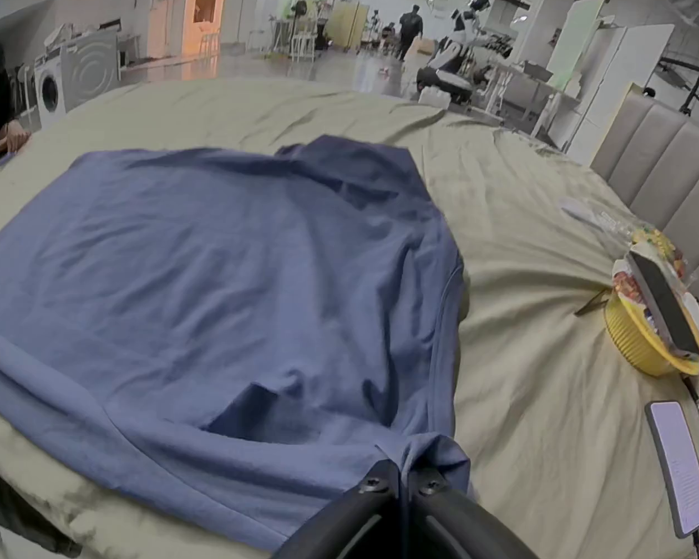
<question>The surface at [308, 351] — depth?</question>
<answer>21.9 cm</answer>
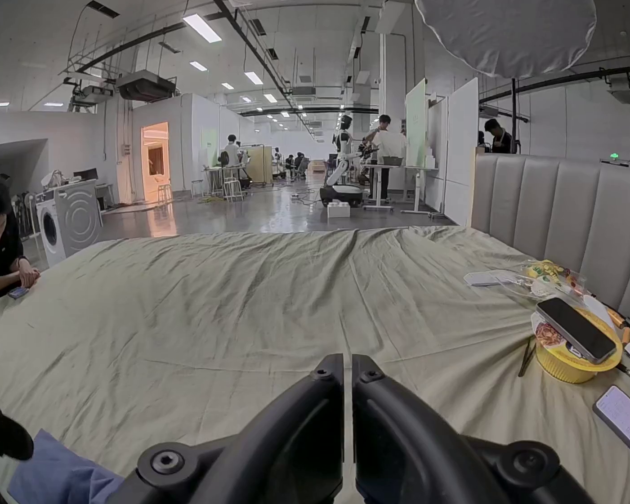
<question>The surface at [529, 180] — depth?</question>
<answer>62.3 cm</answer>
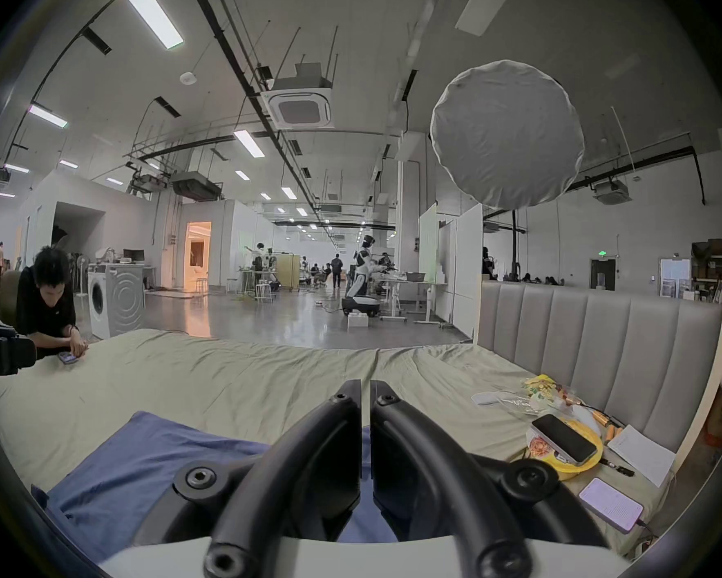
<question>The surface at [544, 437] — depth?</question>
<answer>30.6 cm</answer>
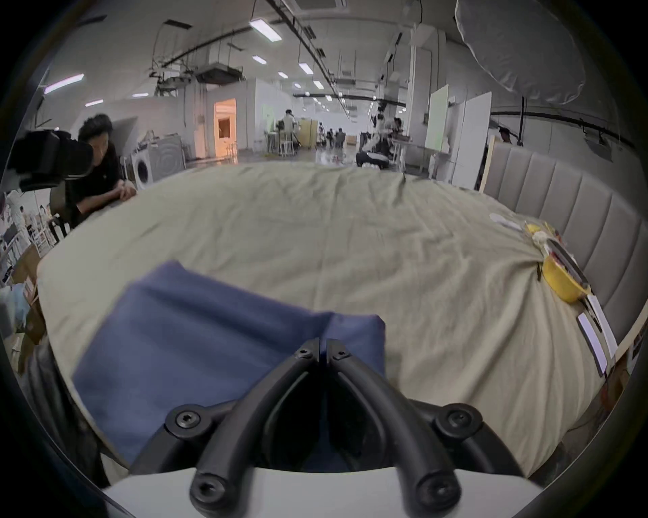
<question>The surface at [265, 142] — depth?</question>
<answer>576.5 cm</answer>
